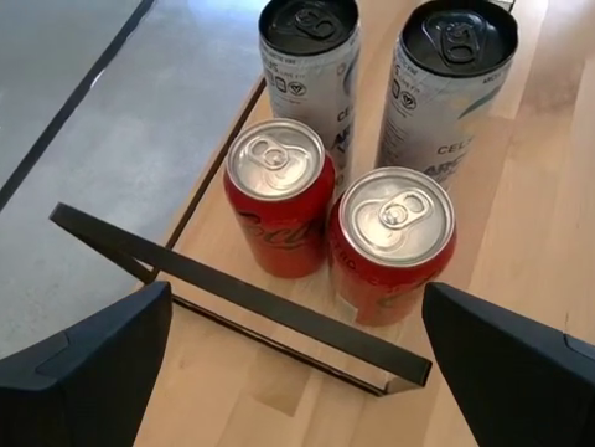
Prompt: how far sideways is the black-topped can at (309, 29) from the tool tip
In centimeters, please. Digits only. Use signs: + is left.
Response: -1.7

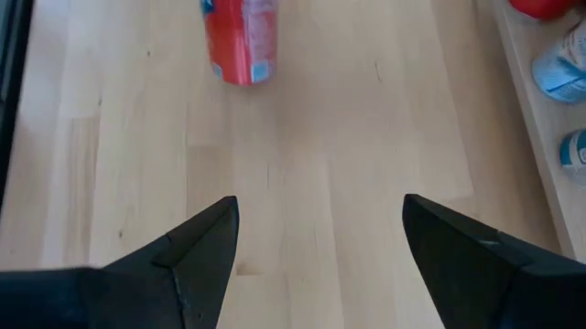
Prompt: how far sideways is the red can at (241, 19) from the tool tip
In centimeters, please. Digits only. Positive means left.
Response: 5.1

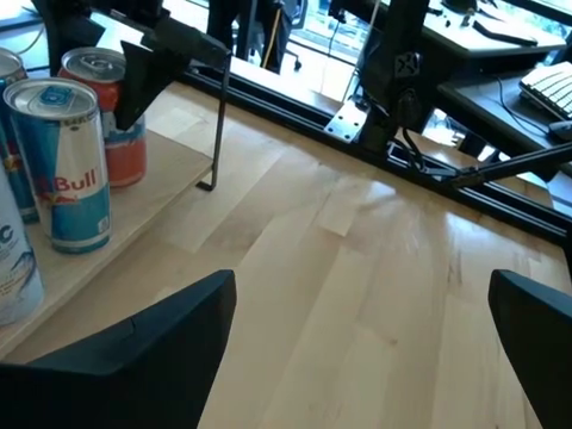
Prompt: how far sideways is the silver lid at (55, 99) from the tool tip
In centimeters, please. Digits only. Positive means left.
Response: 18.8

